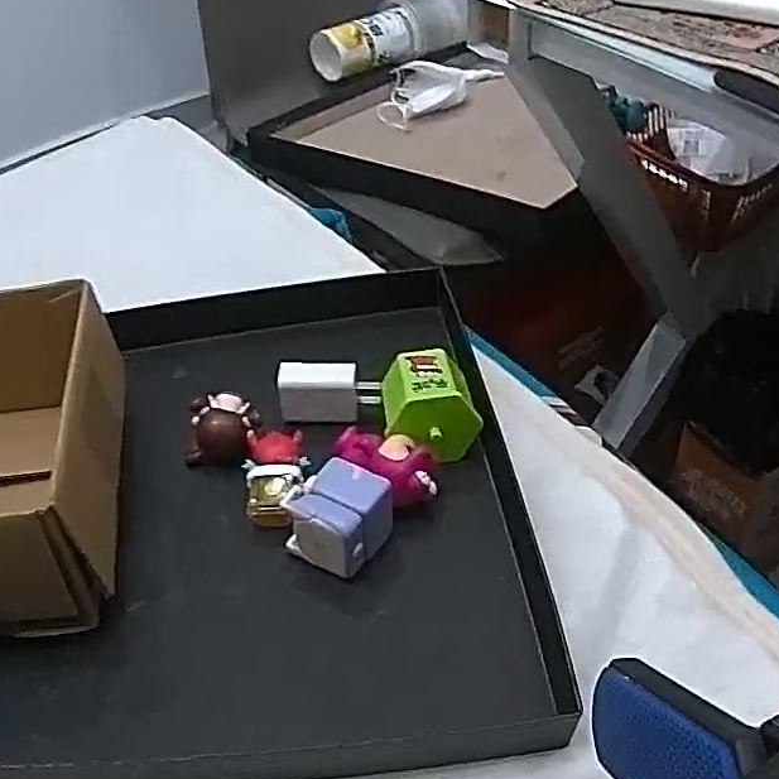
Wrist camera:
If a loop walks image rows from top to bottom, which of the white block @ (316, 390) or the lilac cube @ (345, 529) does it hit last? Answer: the lilac cube
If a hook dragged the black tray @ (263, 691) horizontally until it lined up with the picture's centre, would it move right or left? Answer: right
